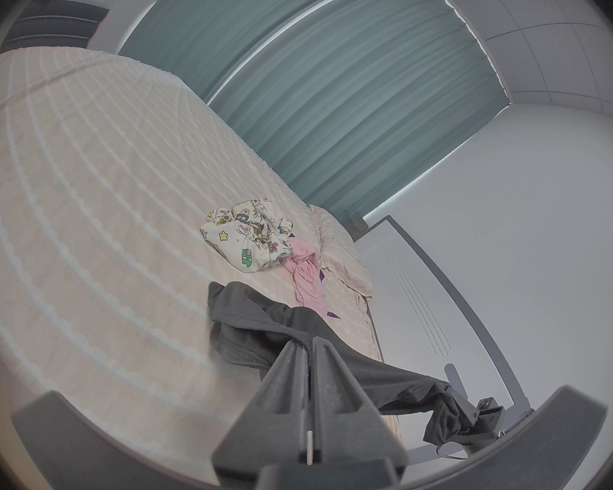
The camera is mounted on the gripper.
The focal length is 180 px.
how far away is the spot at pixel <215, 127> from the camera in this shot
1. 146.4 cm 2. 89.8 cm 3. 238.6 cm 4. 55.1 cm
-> 2. 89.8 cm
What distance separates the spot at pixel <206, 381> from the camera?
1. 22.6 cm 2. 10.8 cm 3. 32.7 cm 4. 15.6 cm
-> 1. 22.6 cm
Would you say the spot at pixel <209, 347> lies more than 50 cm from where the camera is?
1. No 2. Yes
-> 1. No
